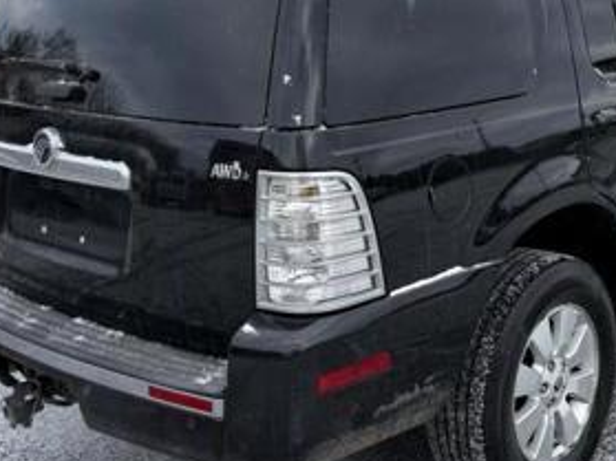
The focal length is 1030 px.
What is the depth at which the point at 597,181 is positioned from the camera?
314 centimetres

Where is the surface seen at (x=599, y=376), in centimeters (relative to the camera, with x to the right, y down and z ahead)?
(92, 46, 320)

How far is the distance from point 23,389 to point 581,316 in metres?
1.66

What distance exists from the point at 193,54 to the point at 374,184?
23.0 inches

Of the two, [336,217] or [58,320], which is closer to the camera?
[336,217]

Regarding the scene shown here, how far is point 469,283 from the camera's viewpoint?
273 cm

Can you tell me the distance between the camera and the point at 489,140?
109 inches

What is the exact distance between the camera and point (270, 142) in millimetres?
2424

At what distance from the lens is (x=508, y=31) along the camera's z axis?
116 inches

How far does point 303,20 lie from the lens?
8.14 ft

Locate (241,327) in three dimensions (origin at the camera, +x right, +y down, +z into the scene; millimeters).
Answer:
(-157, 233, 2513)

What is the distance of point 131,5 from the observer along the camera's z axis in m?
2.83

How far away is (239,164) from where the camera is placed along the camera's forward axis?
8.10 ft

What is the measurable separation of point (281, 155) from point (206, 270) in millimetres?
374

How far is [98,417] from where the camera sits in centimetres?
274

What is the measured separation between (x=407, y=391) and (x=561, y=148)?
89 centimetres

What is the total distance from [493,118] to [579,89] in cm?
46

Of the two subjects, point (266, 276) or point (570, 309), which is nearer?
point (266, 276)

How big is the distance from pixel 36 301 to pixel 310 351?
3.58 ft

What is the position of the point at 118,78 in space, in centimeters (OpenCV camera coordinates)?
(-50, -41, 277)
